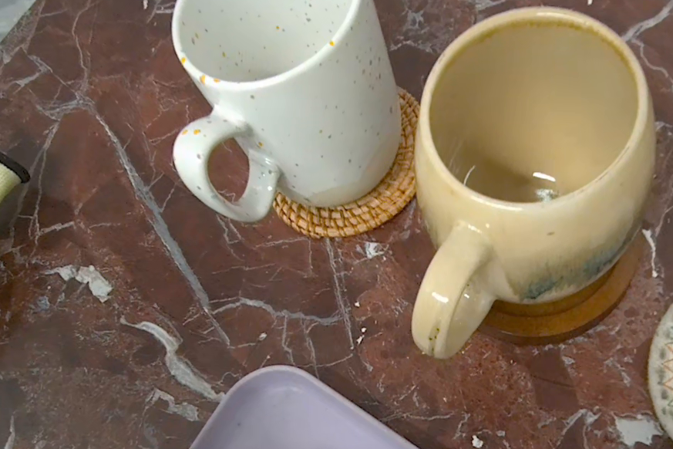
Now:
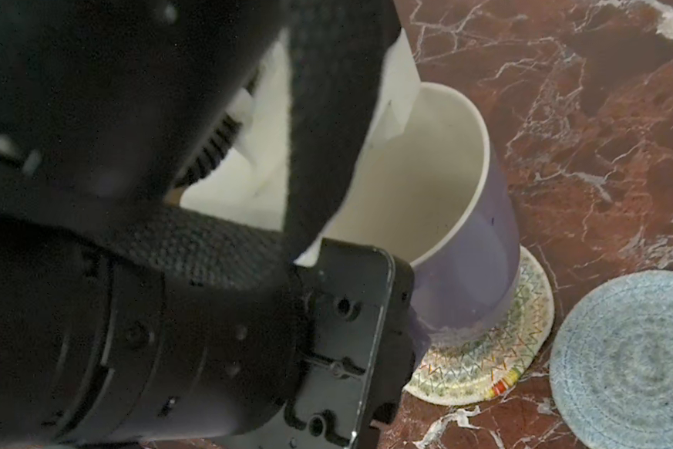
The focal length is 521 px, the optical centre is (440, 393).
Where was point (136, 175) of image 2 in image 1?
moved
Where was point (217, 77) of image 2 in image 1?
moved
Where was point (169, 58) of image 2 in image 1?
moved
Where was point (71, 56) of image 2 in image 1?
moved
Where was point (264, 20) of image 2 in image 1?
moved
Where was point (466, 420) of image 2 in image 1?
out of view
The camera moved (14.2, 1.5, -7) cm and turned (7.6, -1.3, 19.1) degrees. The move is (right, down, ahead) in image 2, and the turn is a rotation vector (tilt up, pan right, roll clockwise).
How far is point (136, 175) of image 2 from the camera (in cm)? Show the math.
Same point in image 1: it moved, so can't triangulate
Depth: about 7.4 cm
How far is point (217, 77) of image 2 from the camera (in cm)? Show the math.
Same point in image 1: it moved, so can't triangulate
Depth: about 7.1 cm
